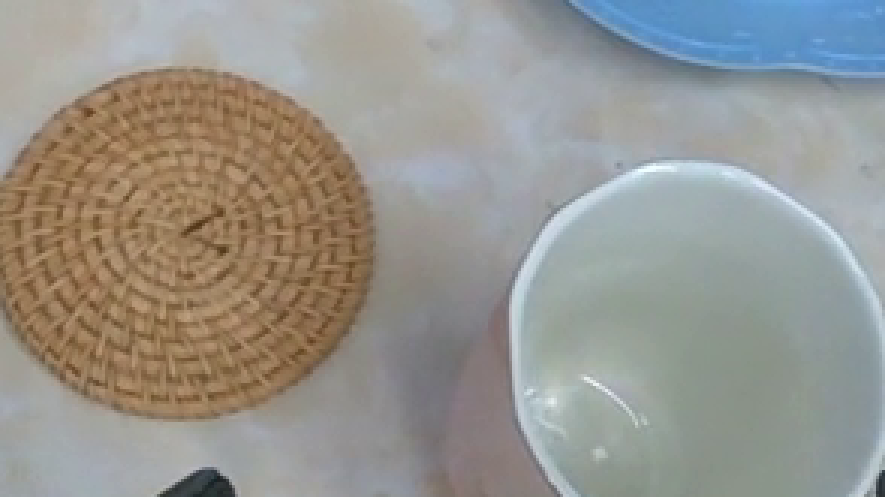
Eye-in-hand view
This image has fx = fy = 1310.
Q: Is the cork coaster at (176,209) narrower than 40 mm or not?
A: no
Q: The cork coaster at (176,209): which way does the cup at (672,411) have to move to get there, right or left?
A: left
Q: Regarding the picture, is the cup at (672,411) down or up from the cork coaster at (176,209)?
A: down
